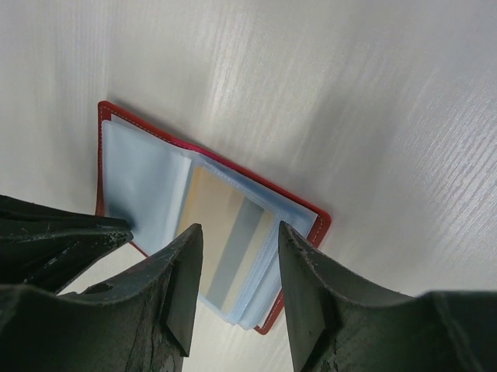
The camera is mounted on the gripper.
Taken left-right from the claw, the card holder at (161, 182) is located 5 cm to the left.
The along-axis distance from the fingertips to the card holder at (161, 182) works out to 5 cm.
